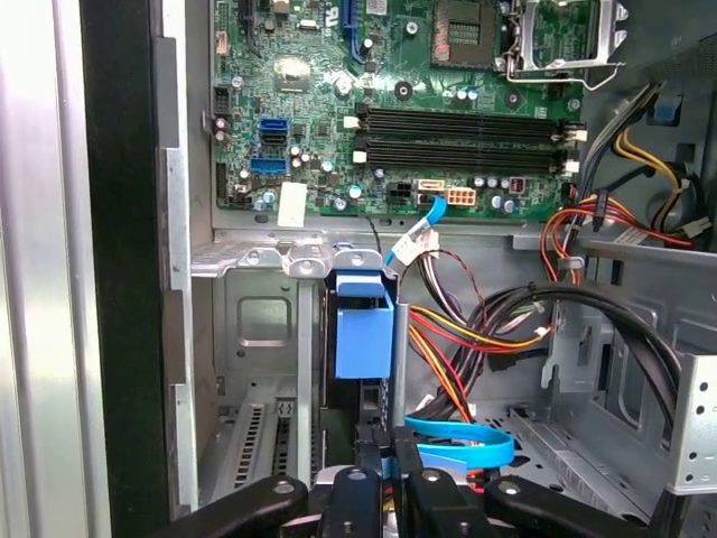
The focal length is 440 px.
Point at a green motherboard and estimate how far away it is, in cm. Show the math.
Location: (303, 66)
Opposite edges: (212, 103), (579, 111)
Span in pixels = sqrt((579 - 212)^2 + (111 - 103)^2) = 367 px
Actual span ≈ 24.4 cm
Depth = focal length * actual span / span in pixels = 440 * 24.4 / 367 = 29.3 cm
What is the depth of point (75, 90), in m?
0.28
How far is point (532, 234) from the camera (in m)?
0.32
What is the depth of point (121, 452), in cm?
14.3
